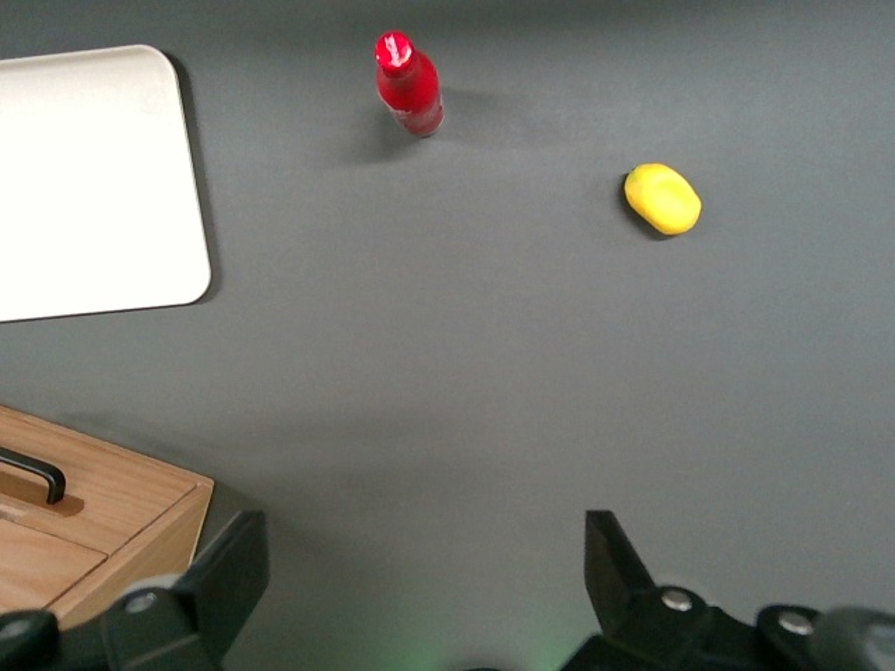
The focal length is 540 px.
Input: Sideways adjustment for the bottle? Round it.
Output: 3 cm to the left
Input: up or down, gripper frame, gripper line to the bottle, how far
Round it.
Output: 21 cm up
Input: How far should the end effector advance along its axis to be level with the bottle? Round it.
Output: 29 cm
